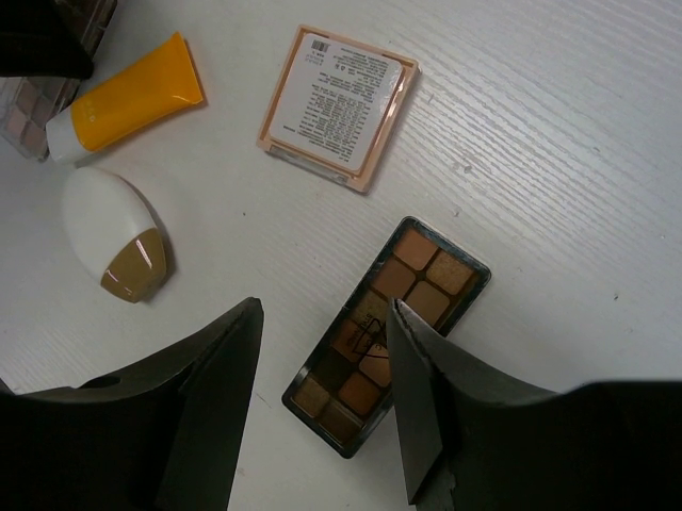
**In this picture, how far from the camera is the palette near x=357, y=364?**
Roughly 22.9 centimetres from the viewpoint.

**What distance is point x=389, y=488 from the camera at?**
I'd say 23.2 centimetres.

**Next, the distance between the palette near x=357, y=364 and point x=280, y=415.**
Estimated: 6.3 centimetres.

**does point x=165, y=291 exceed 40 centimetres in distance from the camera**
No

